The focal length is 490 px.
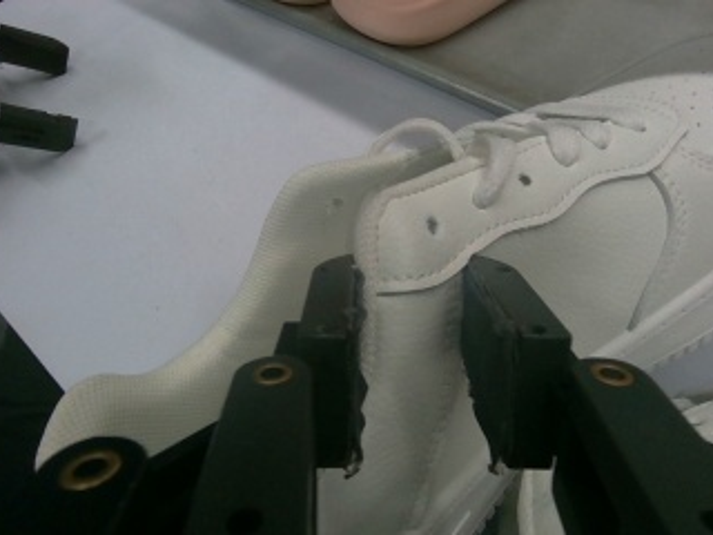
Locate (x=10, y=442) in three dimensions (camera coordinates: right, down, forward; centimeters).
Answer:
(-22.2, 11.2, 31.4)

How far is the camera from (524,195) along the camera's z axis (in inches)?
5.17

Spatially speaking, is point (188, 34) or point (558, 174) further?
point (188, 34)

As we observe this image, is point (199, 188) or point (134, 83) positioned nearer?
point (199, 188)

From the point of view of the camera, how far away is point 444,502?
0.451 feet

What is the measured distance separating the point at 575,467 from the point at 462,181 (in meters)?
0.08

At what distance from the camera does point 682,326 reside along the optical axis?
0.532ft

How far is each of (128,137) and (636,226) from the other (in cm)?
29.8

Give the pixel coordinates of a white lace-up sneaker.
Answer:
(611, 212)

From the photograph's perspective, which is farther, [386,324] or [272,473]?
[386,324]

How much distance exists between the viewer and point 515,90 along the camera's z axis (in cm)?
28.1

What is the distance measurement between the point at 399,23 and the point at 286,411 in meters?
0.28

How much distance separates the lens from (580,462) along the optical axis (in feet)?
0.22

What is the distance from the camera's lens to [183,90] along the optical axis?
0.33 meters

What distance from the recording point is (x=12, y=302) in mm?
267

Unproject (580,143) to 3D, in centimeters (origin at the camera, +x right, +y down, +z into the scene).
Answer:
(6.6, -3.7, 14.1)

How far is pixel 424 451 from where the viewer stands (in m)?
0.13

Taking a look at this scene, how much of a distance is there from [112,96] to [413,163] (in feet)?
0.90
